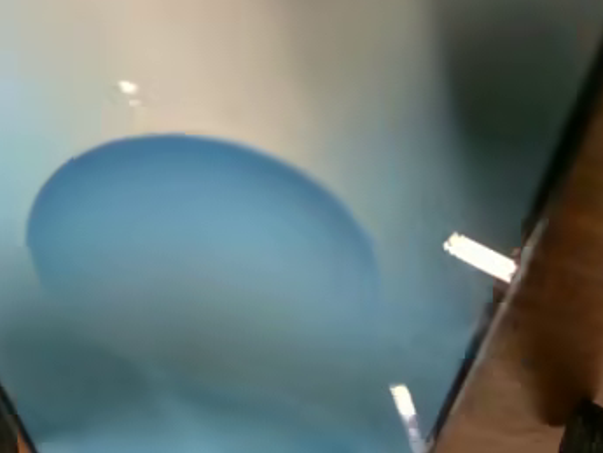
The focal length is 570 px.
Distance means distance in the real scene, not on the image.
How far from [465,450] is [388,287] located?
4.8cm

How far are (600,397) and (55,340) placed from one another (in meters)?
0.09

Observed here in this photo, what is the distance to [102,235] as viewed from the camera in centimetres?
7.2

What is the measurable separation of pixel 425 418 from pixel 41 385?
6.7 cm

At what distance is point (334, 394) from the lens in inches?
3.70

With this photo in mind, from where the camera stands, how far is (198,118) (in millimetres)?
60

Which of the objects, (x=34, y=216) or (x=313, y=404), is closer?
(x=34, y=216)

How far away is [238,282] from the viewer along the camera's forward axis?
7.7 cm

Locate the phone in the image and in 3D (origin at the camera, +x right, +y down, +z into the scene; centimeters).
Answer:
(247, 209), at (-0.7, -0.2, 6.8)

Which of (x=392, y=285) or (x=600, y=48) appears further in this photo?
(x=392, y=285)

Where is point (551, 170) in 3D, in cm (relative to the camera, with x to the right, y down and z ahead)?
(2.8, -0.6, 6.2)

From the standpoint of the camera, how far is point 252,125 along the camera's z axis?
0.06 metres

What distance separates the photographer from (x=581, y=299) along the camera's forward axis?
3.00 inches

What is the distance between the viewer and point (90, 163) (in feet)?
0.21

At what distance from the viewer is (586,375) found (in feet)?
0.29

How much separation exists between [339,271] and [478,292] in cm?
1.9

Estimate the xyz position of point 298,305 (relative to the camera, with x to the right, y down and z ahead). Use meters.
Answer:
(-0.001, 0.011, 0.079)

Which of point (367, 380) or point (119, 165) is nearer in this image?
point (119, 165)
